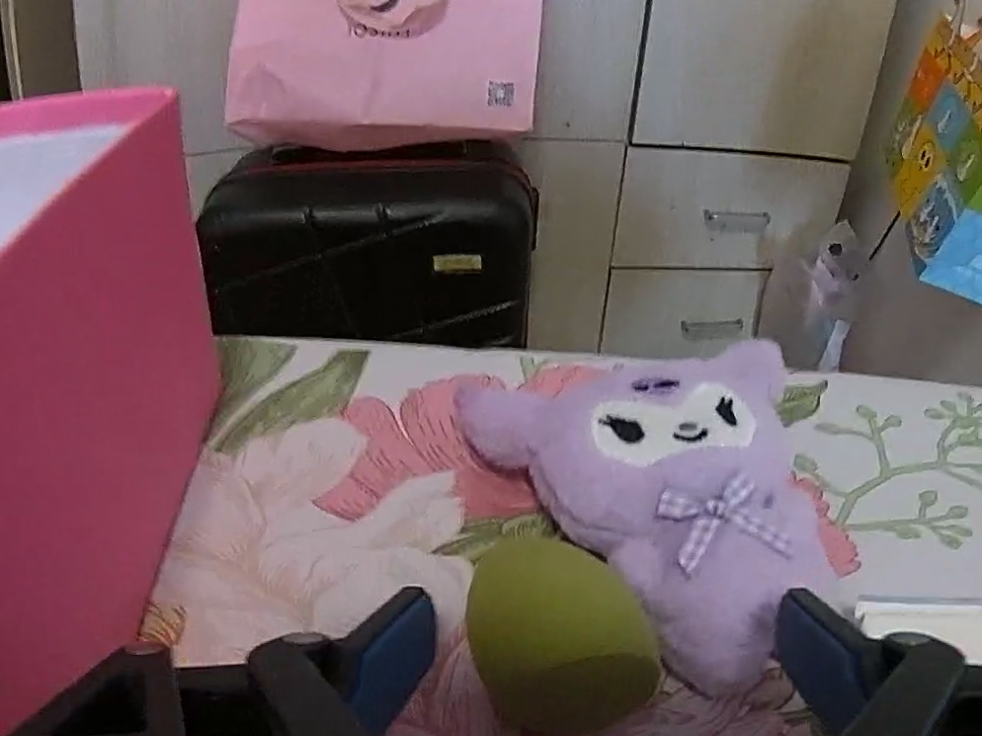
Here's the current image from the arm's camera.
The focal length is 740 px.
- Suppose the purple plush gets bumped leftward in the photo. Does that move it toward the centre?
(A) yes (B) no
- A
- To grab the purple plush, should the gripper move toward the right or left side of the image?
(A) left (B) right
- B
